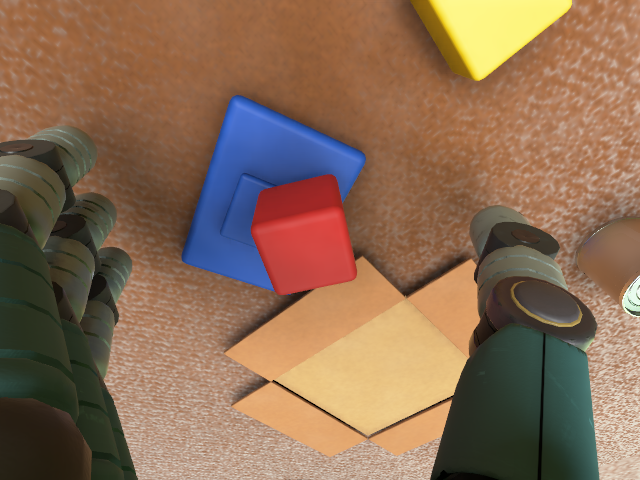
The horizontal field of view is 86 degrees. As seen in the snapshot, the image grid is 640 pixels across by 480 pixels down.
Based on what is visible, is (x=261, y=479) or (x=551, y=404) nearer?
(x=551, y=404)

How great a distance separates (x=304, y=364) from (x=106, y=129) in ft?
0.824

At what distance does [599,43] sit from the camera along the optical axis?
19.4 centimetres

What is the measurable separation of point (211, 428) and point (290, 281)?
30.4cm

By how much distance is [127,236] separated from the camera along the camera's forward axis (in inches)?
9.82

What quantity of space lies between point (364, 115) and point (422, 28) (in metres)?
0.054

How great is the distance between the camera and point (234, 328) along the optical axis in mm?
307

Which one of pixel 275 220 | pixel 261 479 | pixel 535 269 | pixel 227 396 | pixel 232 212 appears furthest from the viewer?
pixel 261 479

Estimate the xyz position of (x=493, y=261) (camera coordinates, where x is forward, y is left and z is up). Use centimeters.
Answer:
(16.1, -8.2, -1.0)

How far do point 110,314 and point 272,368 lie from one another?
18.2 cm

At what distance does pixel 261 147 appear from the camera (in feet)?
0.674

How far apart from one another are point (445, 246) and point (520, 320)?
0.504ft

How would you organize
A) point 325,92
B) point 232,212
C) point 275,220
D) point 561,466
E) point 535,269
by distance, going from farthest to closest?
point 232,212, point 325,92, point 275,220, point 535,269, point 561,466

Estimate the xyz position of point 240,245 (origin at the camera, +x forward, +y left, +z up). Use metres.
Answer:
(0.244, 0.057, -0.004)

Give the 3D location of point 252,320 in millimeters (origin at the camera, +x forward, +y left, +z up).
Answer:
(303, 60, -72)

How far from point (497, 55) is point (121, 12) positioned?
19.0cm

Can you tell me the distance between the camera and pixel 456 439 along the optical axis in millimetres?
90

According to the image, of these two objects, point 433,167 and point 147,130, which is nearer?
point 147,130

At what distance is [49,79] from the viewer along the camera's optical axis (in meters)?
0.191

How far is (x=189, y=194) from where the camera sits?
0.233 meters

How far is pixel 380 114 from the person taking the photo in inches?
8.26

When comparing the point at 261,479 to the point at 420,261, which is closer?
the point at 420,261

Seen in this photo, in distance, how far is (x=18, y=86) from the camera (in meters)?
0.192
